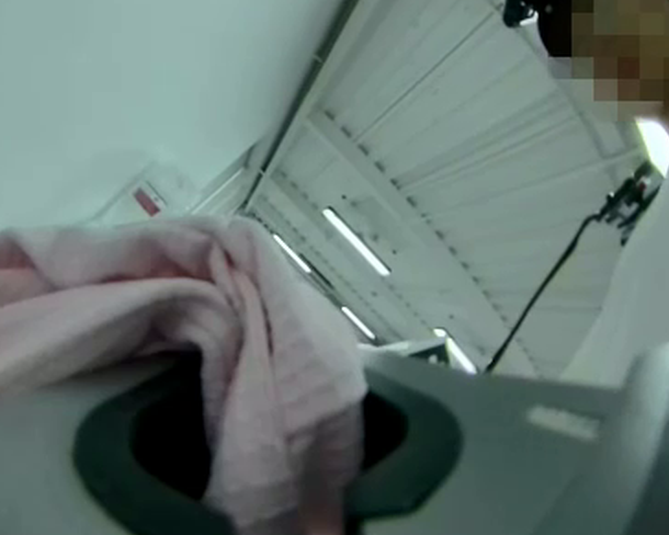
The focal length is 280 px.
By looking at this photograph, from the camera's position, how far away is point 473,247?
292.8 centimetres

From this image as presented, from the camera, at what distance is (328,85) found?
2220mm

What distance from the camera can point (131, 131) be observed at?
2.567 feet

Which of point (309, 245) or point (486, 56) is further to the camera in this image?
point (309, 245)

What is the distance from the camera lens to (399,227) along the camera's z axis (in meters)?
3.42

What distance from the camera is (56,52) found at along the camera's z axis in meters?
0.29

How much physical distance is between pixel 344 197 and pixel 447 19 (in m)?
2.54

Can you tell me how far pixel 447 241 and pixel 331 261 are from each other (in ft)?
8.97

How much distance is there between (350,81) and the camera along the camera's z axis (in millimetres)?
2057

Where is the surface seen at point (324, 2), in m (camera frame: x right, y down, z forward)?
(0.050, -1.477, 1.172)

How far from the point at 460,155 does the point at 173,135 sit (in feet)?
6.79

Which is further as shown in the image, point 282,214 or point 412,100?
point 282,214

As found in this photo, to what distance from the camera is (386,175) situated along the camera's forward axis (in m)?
2.84

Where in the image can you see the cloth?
(204, 330)

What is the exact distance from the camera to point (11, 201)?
0.47 m

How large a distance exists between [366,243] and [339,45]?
2.40 meters

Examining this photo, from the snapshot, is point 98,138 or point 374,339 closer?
point 98,138

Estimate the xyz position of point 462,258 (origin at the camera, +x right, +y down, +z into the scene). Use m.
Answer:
(1.430, -0.069, 3.193)
